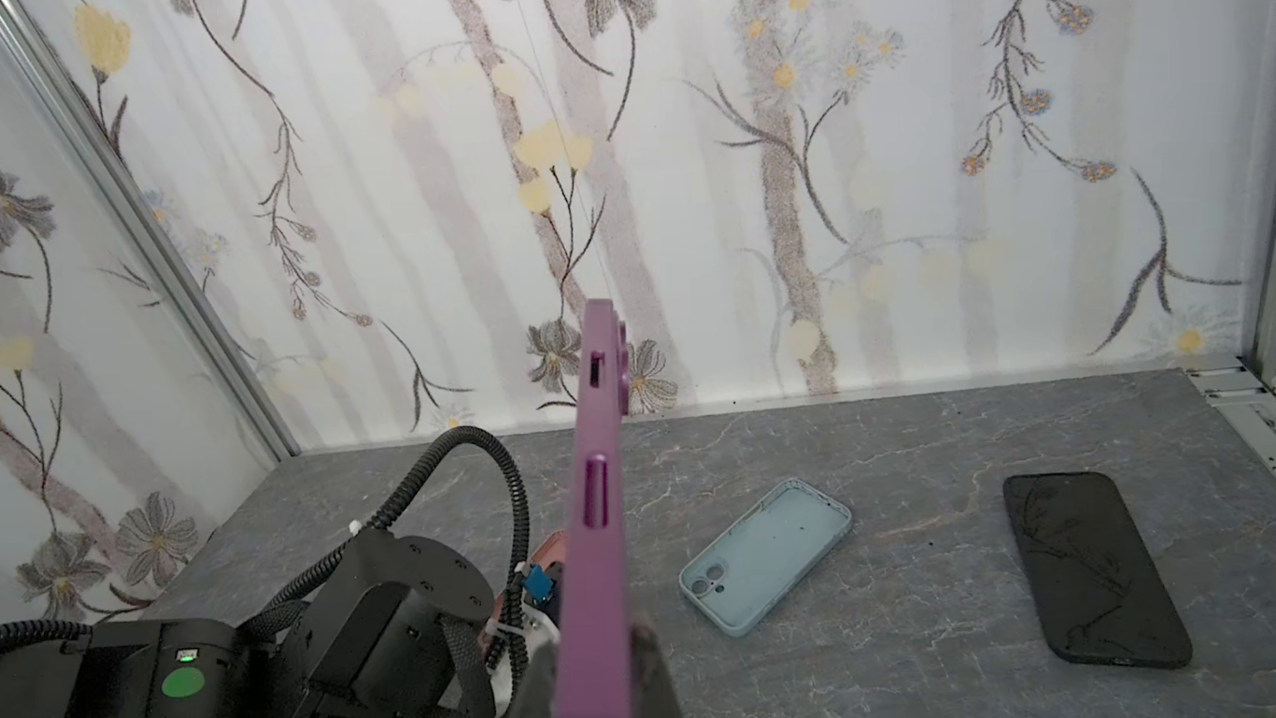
(1) Does the dark phone measure wider than 0.2 m? (Y/N)
Solution: N
(2) Say right or left: which way should the dark phone move to be centred horizontally in this photo?
Solution: left
